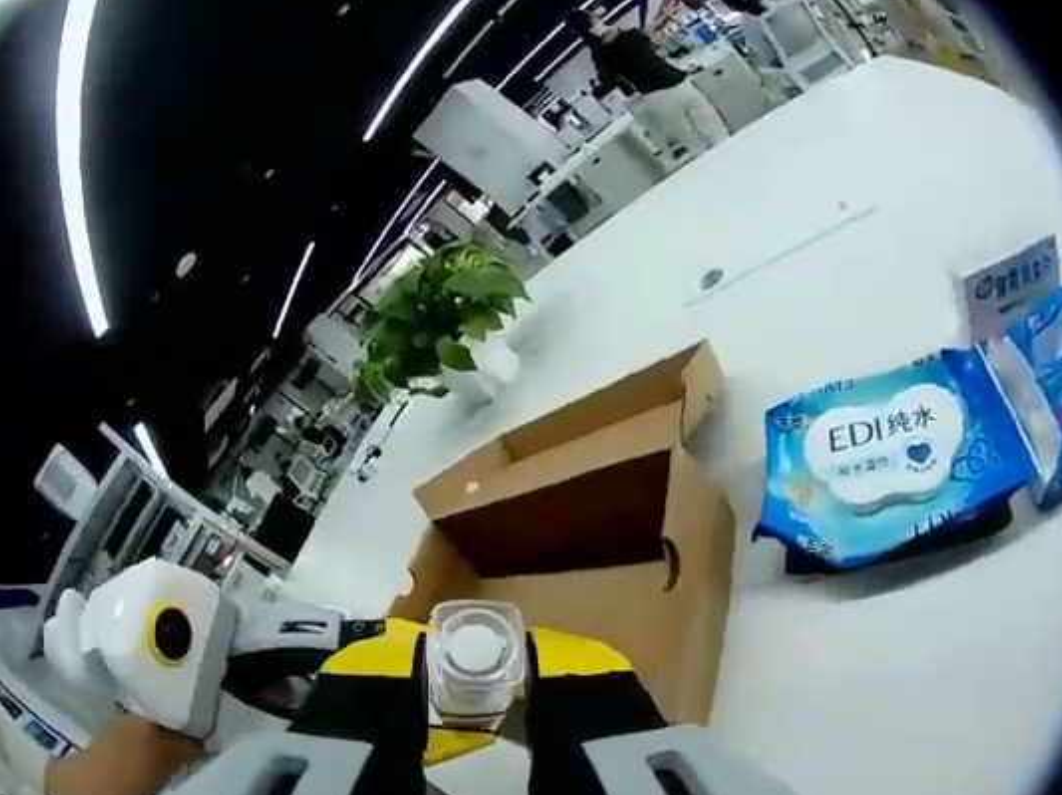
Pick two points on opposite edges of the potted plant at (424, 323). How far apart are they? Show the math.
Physical span ~ 25.9 cm
Edge pixels: (361, 323), (507, 323)
Span in pixels = 507 - 361 = 146 px
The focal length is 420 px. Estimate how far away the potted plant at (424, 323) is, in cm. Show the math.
Depth = focal length * physical span / span in pixels = 420 * 25.9 / 146 = 74.5 cm
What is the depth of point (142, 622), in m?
0.11
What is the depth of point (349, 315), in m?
5.82
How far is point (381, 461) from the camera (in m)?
1.26
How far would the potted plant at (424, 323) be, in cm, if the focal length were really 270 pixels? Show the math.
Depth = focal length * physical span / span in pixels = 270 * 25.9 / 146 = 47.9 cm
